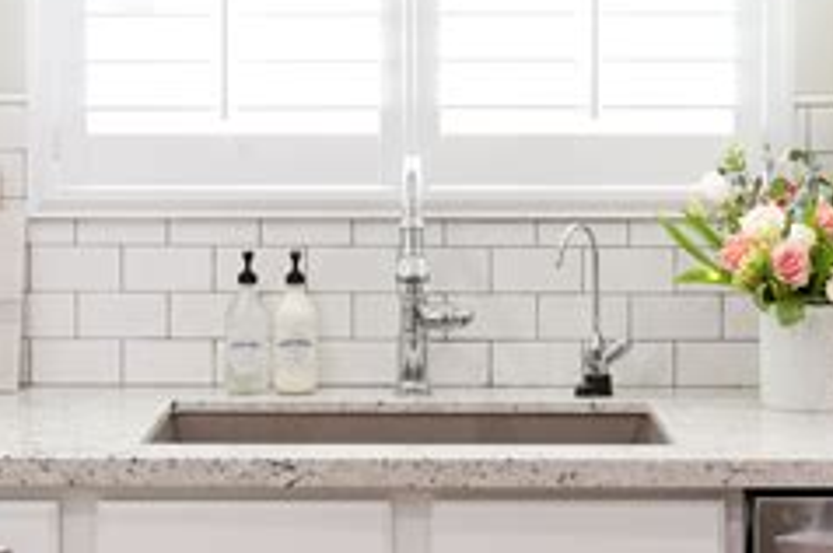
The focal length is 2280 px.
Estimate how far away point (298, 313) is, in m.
3.881
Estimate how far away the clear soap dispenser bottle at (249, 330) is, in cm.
387.3
